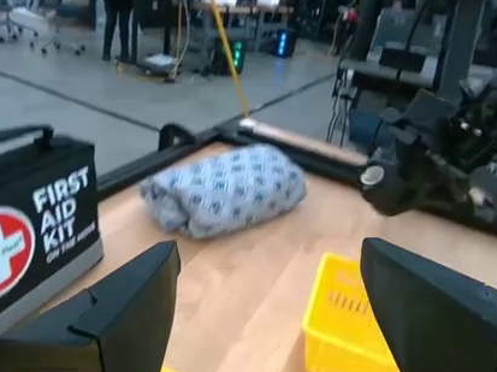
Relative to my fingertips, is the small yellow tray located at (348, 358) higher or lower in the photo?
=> lower
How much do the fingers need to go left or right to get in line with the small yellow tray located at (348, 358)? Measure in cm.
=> right 7.5 centimetres
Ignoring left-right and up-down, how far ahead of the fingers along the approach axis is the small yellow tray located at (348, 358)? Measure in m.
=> 0.136 metres
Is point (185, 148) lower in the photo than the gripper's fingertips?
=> no
